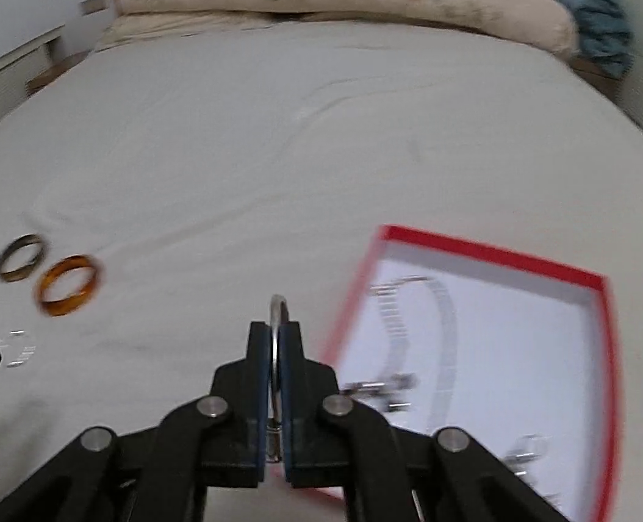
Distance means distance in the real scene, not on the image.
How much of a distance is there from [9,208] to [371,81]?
0.659m

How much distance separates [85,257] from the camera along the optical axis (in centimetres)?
32.8

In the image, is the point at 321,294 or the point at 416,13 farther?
the point at 416,13

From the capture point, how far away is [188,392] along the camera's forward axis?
24.3 centimetres

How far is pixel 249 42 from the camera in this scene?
0.899m

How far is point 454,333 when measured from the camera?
269mm

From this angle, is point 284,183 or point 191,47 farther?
point 191,47

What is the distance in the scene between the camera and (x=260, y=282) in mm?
313

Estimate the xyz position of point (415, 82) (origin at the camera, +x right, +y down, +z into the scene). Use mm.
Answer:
(185, -330, 635)

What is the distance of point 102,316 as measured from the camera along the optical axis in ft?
0.940

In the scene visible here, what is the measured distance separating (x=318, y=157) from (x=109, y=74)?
0.818m

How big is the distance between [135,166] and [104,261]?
18.8 cm

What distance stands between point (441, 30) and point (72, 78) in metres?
1.195

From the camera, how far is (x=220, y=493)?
7.64 inches

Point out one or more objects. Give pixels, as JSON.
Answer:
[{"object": "box", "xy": [607, 385]}, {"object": "thin metal bangle", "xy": [279, 305]}]

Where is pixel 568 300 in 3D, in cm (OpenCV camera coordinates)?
(21.5, 3.8, 27.3)

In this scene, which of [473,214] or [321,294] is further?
[473,214]

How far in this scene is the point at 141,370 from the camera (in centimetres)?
25.3
